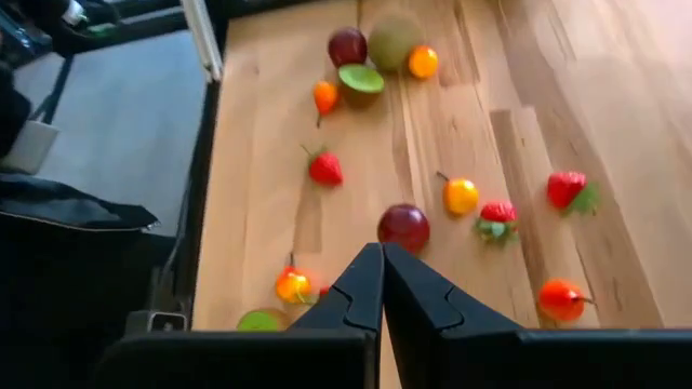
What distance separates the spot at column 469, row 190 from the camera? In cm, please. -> 31.3 cm
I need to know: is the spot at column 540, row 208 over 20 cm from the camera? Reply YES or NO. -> YES
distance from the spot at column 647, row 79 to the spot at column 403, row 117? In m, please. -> 0.242 m
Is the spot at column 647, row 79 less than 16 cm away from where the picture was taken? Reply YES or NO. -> NO
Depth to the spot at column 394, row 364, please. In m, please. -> 0.293 m
